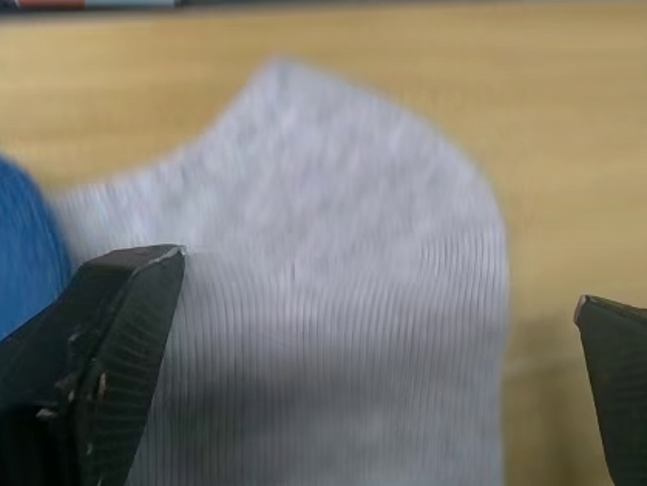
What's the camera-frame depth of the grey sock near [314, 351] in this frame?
It's roughly 11.0 centimeters from the lens.
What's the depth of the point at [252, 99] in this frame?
It's roughly 13.6 centimeters from the lens.
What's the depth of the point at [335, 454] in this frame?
It's roughly 10.2 centimeters from the lens.
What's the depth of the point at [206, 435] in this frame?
It's roughly 10.0 centimeters from the lens.
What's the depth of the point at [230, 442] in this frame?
It's roughly 10.1 centimeters from the lens.
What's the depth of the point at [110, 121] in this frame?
It's roughly 13.0 centimeters from the lens.
